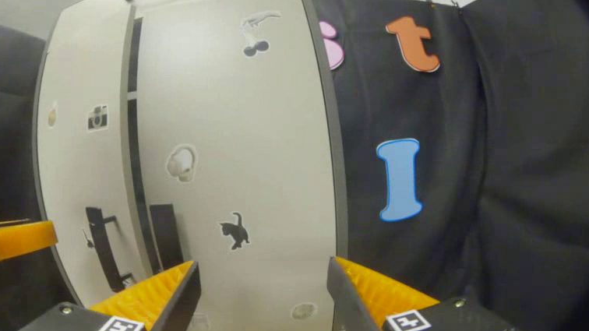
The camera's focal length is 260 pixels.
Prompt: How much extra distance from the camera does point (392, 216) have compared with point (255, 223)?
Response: roughly 20 in

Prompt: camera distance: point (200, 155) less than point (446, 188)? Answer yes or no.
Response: yes

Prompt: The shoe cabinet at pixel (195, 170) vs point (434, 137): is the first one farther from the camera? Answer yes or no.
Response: no

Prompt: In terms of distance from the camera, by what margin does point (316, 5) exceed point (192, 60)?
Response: roughly 19 in

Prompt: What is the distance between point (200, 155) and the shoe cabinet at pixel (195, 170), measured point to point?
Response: roughly 1 in

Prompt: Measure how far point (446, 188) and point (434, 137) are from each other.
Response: roughly 8 in

